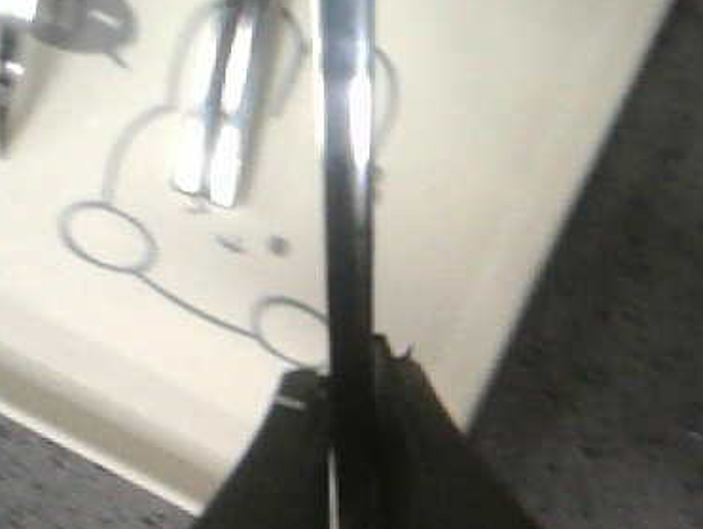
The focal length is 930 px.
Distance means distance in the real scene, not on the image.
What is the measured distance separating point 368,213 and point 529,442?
12.9cm

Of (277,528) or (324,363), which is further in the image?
(324,363)

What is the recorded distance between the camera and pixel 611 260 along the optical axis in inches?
7.91

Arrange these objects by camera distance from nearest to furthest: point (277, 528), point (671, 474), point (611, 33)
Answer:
1. point (277, 528)
2. point (611, 33)
3. point (671, 474)

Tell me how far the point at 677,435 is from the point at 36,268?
146 mm

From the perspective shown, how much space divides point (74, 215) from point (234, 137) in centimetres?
4.1

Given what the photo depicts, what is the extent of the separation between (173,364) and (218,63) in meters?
0.069

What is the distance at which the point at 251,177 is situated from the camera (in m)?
0.204

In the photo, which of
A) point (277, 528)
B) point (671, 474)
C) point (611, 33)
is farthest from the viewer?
point (671, 474)

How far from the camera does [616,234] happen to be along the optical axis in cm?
20.0

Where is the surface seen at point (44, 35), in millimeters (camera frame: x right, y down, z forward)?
(-68, -50, 202)

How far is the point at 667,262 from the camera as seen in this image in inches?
7.87

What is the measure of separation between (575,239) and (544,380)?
3.2 centimetres

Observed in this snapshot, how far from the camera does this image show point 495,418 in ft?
0.689

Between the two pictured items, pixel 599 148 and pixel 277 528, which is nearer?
pixel 277 528

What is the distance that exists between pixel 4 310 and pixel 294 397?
0.133 m

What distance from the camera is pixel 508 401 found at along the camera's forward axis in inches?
8.23

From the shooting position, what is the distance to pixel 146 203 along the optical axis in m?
0.208

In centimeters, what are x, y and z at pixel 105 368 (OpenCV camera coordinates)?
(-5.6, 2.4, 21.6)

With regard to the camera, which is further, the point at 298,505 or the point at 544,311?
the point at 544,311

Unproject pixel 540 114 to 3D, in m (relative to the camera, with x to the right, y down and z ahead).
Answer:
(0.040, -0.031, 0.195)

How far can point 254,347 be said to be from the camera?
0.212 meters

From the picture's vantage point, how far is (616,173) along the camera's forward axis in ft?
0.648
